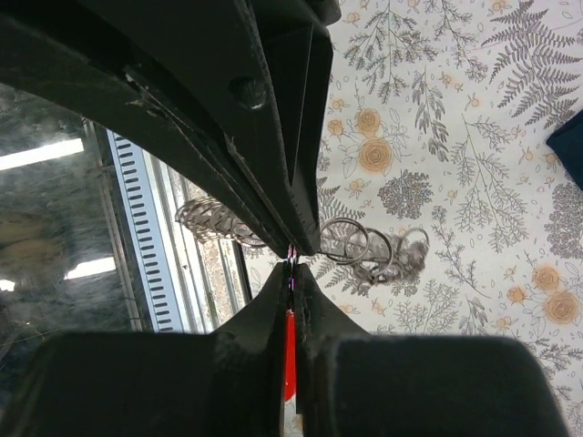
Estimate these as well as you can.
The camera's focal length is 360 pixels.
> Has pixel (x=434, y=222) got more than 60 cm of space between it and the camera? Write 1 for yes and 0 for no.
0
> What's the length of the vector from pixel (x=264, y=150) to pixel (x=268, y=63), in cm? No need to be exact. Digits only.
3
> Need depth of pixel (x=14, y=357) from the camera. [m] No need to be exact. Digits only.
0.49
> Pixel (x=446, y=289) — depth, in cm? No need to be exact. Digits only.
43
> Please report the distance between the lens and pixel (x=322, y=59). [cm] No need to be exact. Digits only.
12
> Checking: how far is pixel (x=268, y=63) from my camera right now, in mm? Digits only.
107
